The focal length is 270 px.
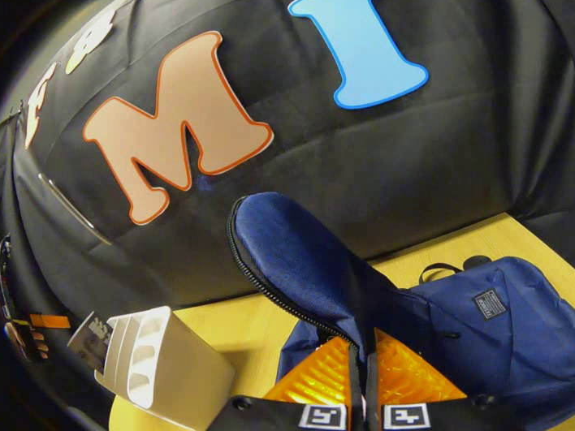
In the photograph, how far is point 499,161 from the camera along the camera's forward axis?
0.384 m

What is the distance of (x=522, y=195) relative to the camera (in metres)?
0.401

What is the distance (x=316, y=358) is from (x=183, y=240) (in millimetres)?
513

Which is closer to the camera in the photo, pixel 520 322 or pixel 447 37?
pixel 520 322

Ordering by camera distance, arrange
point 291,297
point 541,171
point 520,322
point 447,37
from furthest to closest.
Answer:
1. point 541,171
2. point 447,37
3. point 520,322
4. point 291,297

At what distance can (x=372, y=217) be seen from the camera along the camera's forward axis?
1.588 feet

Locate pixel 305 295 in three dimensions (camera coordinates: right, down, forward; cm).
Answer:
(0.7, 4.1, 11.4)

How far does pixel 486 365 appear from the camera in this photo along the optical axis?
0.163 metres

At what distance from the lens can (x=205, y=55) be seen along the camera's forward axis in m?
0.362

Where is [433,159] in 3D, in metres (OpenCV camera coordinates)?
(0.258, -0.121, 0.409)

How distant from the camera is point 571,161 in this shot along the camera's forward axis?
304 mm

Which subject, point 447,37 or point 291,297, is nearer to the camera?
point 291,297

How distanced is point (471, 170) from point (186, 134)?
544mm

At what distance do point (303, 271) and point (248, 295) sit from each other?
0.583 m

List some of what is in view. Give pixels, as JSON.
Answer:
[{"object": "blue schoolbag", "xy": [521, 338]}]

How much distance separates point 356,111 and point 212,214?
343 mm

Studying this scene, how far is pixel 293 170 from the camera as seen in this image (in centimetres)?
45.5

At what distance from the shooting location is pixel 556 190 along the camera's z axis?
35.4 centimetres
